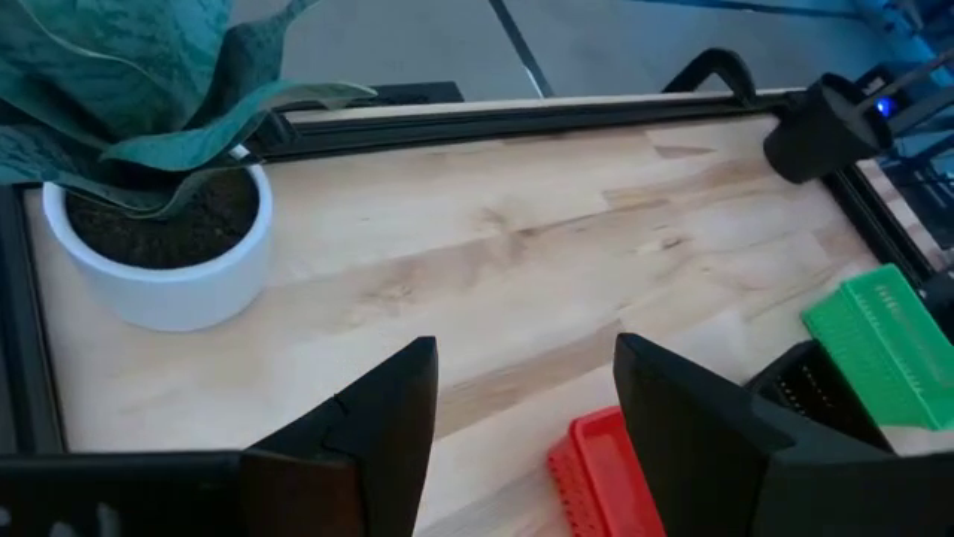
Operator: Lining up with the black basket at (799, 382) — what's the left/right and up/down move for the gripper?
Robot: Right 274 mm, down 182 mm.
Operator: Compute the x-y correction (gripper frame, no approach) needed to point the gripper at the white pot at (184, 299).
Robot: Left 163 mm, down 41 mm.
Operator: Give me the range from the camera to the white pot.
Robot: 245 mm.
